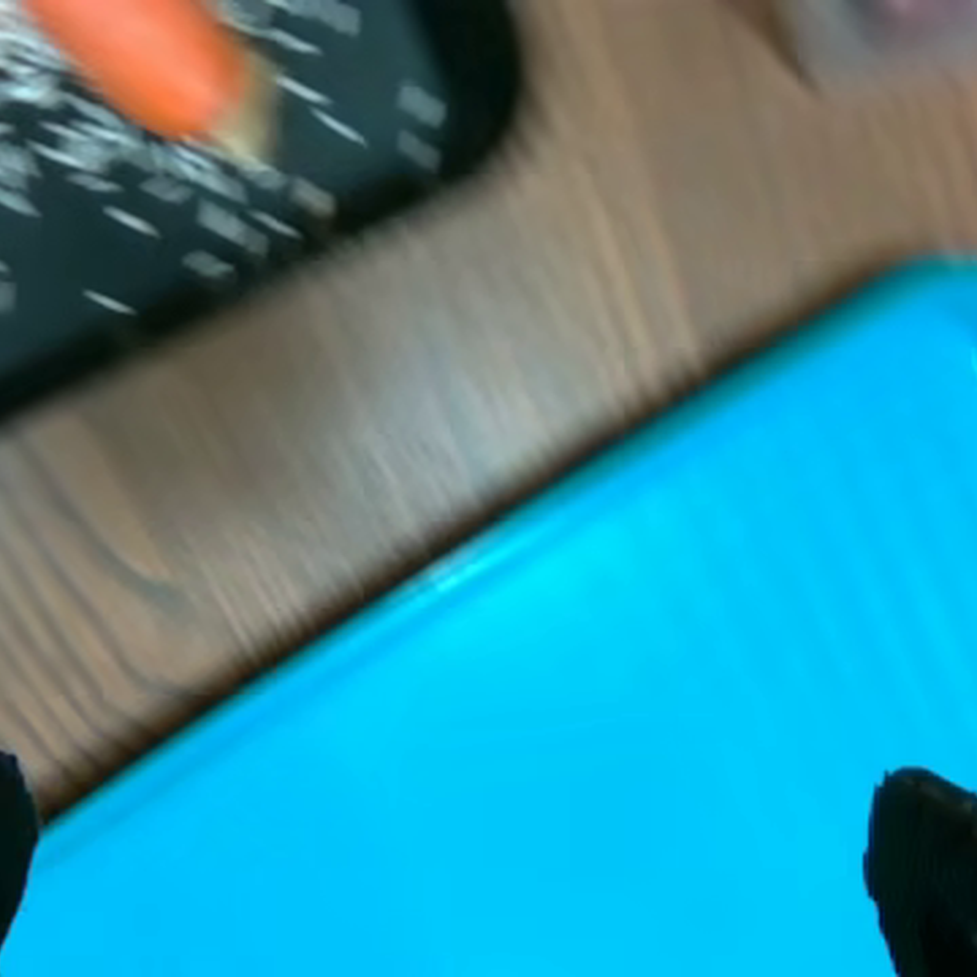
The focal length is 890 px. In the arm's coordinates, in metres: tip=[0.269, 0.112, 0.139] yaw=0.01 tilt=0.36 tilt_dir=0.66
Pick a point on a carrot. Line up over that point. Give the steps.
Carrot: pixel (164, 58)
Where the gripper would land: (288, 491)
Error right in the image ≈ -0.024 m
Error up in the image ≈ 0.097 m
Image right, in the arm's axes = (cos(yaw), sin(yaw)) = (cos(0.01), sin(0.01)) = (1.000, 0.010)
Image up, in the arm's axes = (-sin(yaw), cos(yaw)) = (-0.010, 1.000)
Move = error right · image right + error up · image up = -0.024 · (1.000, 0.010) + 0.097 · (-0.010, 1.000) = (-0.025, 0.097) m
Goal = tip + move = (0.269, 0.112) + (-0.025, 0.097) = (0.244, 0.209) m
Distance to move = √((-0.025)² + 0.097²) = 0.100 m
Lined up to begin with (within 0.02 m)? 0.100 ≥ 0.02, so no
